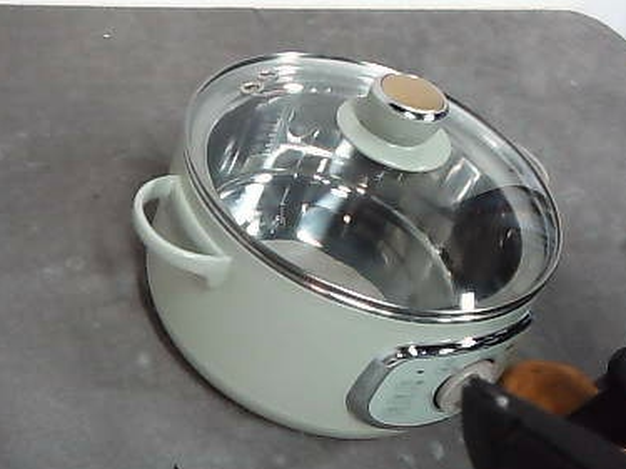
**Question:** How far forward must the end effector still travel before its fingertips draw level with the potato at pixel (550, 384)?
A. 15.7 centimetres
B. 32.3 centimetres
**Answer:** B.

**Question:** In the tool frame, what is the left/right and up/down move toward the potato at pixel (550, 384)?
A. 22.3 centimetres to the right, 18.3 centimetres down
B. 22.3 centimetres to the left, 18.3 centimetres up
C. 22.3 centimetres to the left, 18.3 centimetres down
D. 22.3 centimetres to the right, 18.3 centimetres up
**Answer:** A.

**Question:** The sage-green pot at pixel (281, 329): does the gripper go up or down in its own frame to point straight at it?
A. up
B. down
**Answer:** B.

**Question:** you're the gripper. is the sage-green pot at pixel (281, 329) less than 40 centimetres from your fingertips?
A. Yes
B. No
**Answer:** A.

